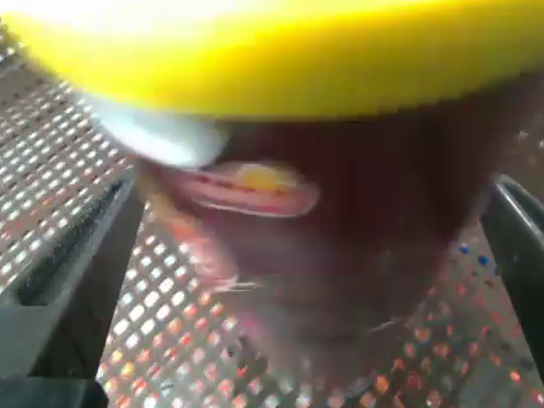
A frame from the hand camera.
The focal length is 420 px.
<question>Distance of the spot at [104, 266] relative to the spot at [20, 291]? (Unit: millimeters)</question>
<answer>18 mm</answer>
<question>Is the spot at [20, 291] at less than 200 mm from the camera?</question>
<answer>yes</answer>
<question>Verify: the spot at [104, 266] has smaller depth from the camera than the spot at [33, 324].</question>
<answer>no</answer>
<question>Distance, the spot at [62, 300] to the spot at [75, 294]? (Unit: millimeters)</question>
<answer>3 mm</answer>
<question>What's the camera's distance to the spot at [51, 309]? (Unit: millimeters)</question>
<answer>78 mm</answer>
